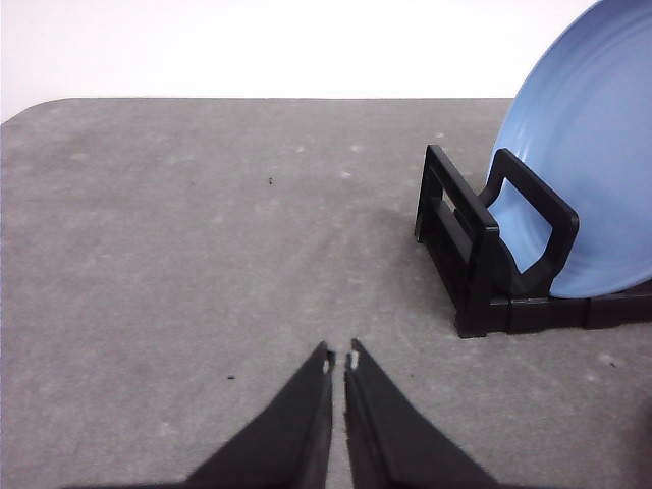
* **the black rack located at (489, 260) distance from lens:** 25.9 centimetres.
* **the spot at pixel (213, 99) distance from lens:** 68.4 centimetres.
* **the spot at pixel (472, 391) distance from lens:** 25.3 centimetres.
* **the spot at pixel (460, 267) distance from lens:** 29.1 centimetres.
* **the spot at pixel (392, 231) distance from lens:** 38.8 centimetres.
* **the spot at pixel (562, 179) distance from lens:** 33.6 centimetres.
